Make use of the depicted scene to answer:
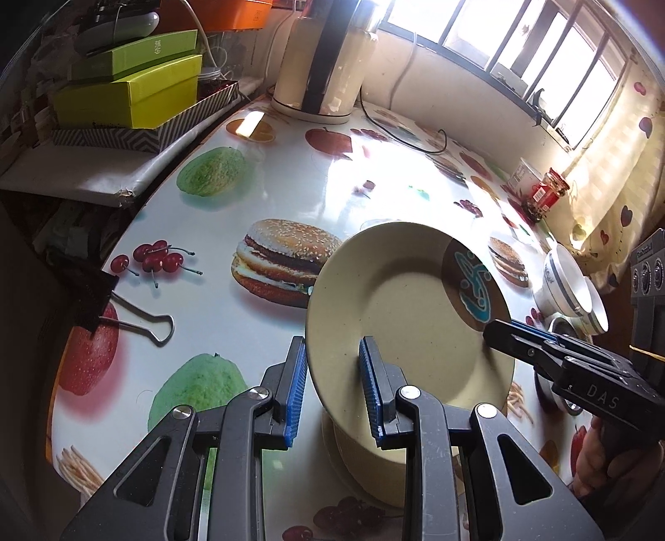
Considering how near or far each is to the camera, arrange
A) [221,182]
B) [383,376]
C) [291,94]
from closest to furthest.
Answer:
[383,376], [221,182], [291,94]

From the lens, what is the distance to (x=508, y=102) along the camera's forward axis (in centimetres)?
42.6

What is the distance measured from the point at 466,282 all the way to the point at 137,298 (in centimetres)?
24.0

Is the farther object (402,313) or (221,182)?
(221,182)

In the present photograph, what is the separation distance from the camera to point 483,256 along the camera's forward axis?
291 millimetres

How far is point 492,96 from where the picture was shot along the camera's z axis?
0.429 m

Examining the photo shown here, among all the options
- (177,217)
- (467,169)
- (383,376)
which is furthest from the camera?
(467,169)

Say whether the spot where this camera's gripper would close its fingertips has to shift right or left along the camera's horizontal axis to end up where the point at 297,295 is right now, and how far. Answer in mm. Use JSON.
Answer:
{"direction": "left", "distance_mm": 25}

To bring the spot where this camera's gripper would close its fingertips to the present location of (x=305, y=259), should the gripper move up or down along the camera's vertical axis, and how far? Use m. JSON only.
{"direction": "up", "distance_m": 0.051}

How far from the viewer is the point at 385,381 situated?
3.40 inches

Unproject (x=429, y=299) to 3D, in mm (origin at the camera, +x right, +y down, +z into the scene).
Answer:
(62, 13, 153)

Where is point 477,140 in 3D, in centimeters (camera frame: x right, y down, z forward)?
(40.5, -38.3, 54.3)

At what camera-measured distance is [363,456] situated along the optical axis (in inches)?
5.21

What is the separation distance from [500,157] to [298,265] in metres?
0.720

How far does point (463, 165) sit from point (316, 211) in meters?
0.412

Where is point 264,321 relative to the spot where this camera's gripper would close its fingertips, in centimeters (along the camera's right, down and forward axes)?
(-4.6, -0.5, 4.3)

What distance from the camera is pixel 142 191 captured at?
0.219 metres

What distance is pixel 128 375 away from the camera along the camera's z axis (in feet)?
0.401

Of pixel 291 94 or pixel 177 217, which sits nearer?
pixel 177 217

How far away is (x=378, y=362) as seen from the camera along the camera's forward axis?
0.325 ft

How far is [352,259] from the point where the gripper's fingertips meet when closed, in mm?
48

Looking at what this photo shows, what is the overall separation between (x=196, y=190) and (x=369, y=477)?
11.11 inches

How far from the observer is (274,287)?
18.9 cm

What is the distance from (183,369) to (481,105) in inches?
30.39

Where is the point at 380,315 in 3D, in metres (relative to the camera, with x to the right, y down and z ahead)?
(0.028, 0.020, 0.140)

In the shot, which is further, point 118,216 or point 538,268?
point 538,268

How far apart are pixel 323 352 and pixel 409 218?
21.6cm
